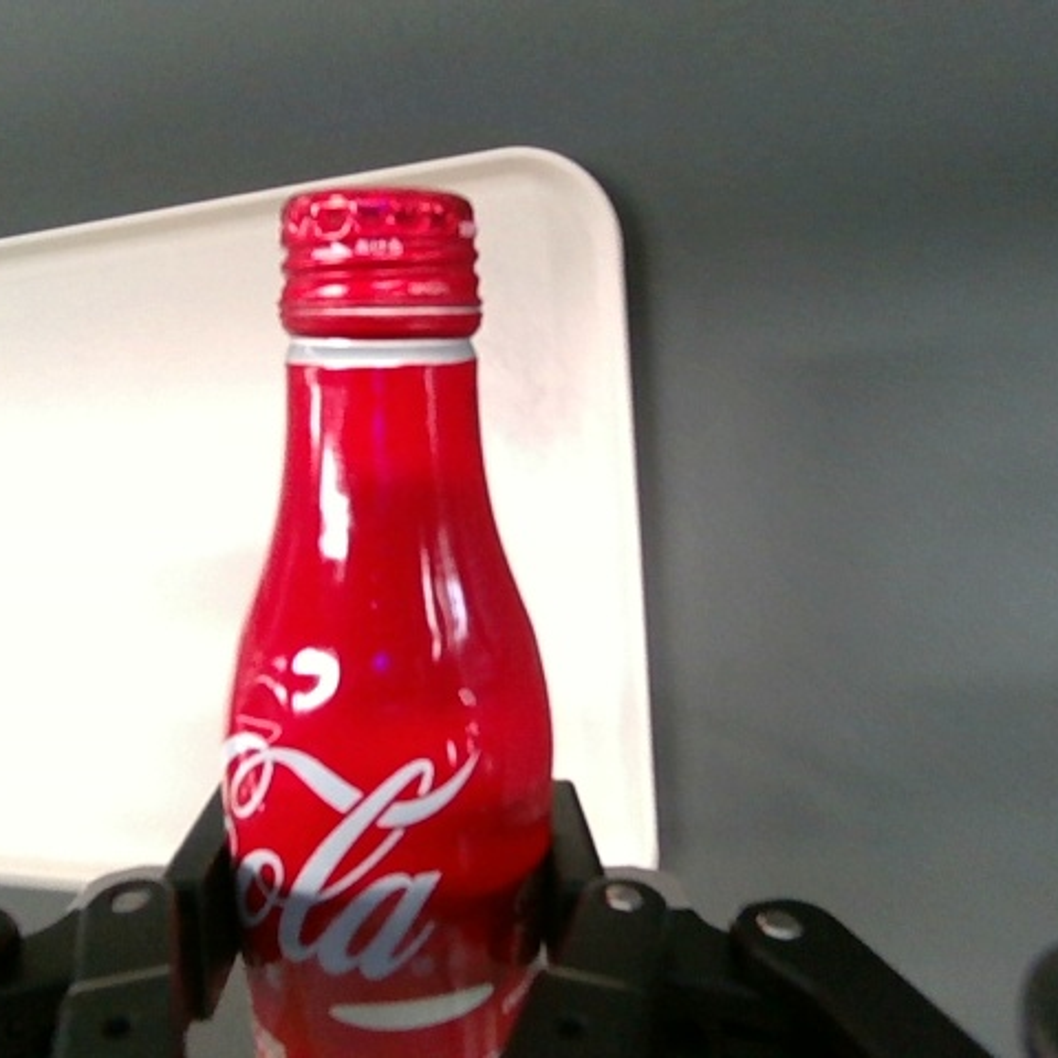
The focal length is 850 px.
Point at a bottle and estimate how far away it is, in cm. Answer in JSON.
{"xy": [389, 748], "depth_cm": 11.1}
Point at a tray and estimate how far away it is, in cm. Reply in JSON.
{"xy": [20, 435], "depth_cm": 34.8}
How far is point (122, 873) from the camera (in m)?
0.11
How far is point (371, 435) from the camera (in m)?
0.11
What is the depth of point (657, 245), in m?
0.28
